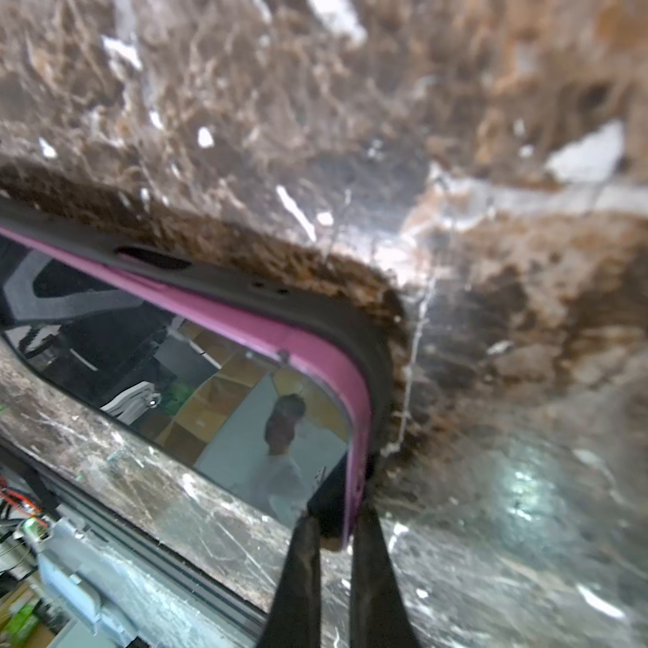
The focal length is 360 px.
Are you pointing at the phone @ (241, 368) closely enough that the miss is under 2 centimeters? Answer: no
